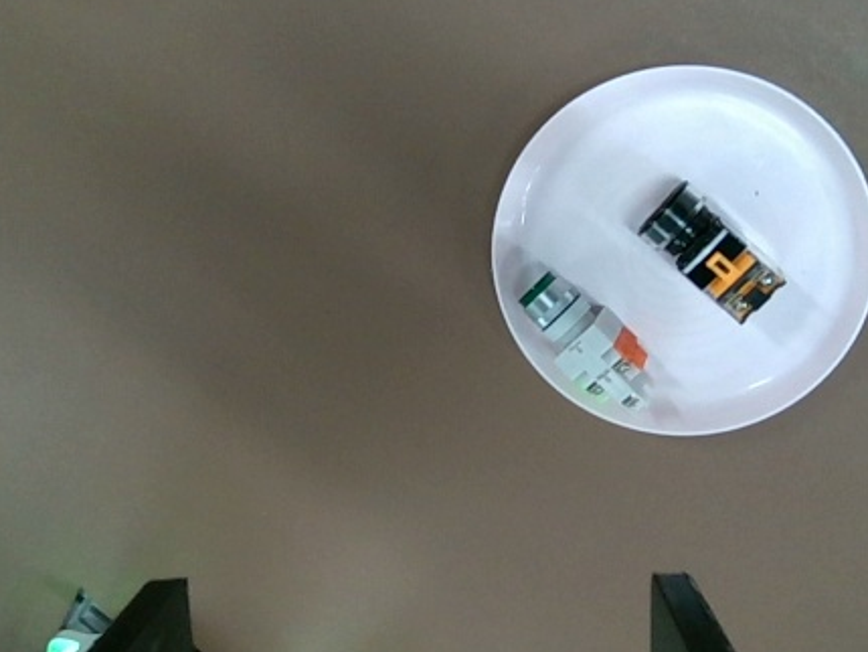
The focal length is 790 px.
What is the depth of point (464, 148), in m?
0.417
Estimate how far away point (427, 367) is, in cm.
45.5
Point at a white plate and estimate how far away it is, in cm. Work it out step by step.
Location: (765, 160)
Edges: (685, 67), (685, 434)
Apparent size = 434 - 67 = 367 px
Real size ≈ 18.3 cm
Distance from the camera = focal length × real size / apparent size = 790 × 18.3 / 367 = 39.4 cm
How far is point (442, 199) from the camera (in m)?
0.428
